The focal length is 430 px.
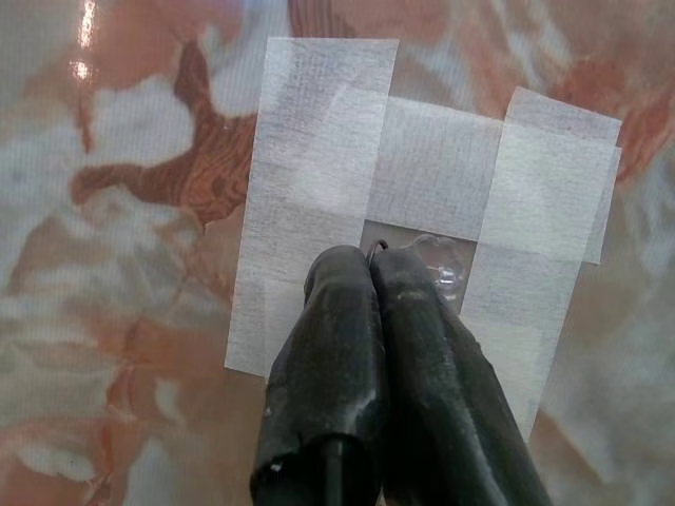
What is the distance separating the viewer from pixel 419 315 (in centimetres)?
6.8

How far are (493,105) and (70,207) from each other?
4.71 inches

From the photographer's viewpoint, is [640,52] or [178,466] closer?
[640,52]

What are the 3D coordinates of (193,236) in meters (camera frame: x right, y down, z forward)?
(-0.040, -0.003, 0.121)

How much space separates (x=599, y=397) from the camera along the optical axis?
139 millimetres

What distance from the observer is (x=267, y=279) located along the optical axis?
125mm

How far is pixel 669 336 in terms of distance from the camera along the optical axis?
0.135 metres

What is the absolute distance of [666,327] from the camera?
13.4cm

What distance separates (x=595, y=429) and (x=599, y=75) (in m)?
0.112

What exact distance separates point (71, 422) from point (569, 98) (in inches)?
6.95

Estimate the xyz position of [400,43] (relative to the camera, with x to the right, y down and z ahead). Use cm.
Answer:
(1.7, -5.3, 11.1)

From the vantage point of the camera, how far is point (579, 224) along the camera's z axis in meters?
0.124

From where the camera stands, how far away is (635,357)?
136 mm

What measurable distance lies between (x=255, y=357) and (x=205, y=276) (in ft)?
0.096

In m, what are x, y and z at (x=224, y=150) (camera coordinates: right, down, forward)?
(-0.030, -0.027, 0.116)

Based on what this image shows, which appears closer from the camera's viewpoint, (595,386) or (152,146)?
(152,146)

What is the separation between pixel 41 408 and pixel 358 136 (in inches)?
5.01

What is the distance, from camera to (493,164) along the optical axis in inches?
4.69

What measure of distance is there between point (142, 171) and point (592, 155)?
0.126 m

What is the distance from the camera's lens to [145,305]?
0.125 metres

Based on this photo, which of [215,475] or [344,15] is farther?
[215,475]
